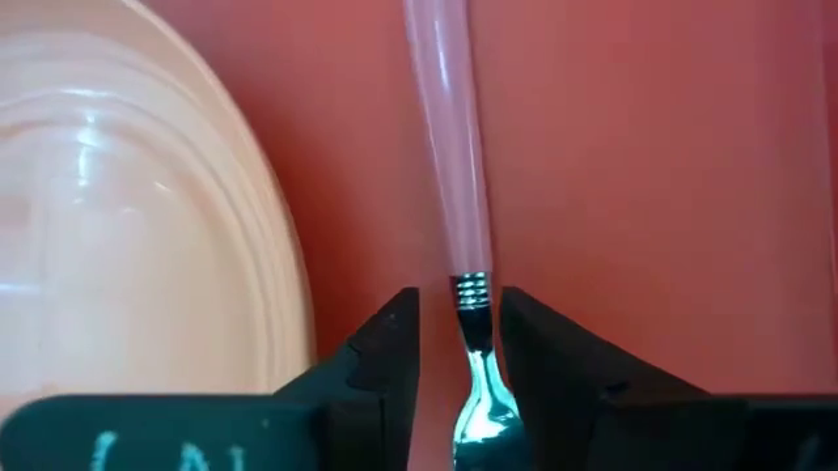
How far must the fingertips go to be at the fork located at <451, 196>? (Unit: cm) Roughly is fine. 3 cm.
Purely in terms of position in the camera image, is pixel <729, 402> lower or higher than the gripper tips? Lower.
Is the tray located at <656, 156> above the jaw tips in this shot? Yes.
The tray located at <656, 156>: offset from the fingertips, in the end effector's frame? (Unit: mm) Right 53 mm, up 37 mm, forward 19 mm.
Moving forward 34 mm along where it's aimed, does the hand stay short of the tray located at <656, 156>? No.
